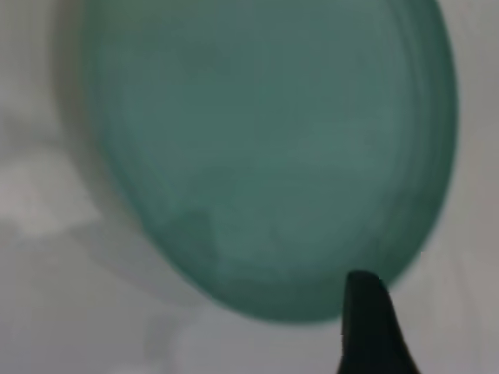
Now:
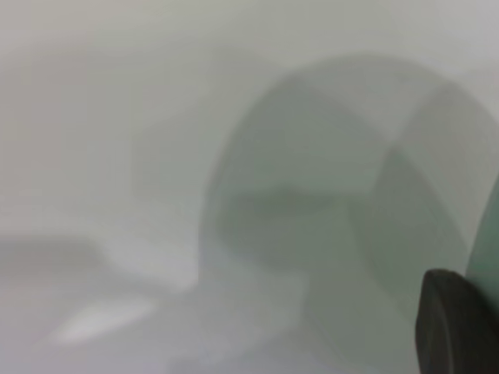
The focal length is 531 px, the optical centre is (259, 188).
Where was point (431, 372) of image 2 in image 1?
on the gripper
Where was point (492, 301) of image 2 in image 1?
on the gripper
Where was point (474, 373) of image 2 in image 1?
on the gripper
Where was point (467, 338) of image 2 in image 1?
on the gripper
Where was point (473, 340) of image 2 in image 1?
on the gripper
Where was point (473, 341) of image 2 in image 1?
on the gripper
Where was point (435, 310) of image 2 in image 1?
on the gripper
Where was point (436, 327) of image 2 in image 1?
on the gripper
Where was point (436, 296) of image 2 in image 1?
on the gripper
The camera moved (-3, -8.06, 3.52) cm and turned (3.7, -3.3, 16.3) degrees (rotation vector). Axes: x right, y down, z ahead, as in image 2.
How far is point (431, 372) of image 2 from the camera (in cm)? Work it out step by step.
In image 1: it moves with the camera, so can't triangulate
Depth by eye ≈ 8.7 cm
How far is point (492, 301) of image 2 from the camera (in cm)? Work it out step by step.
In image 1: it moves with the camera, so can't triangulate
Depth by eye ≈ 10.7 cm
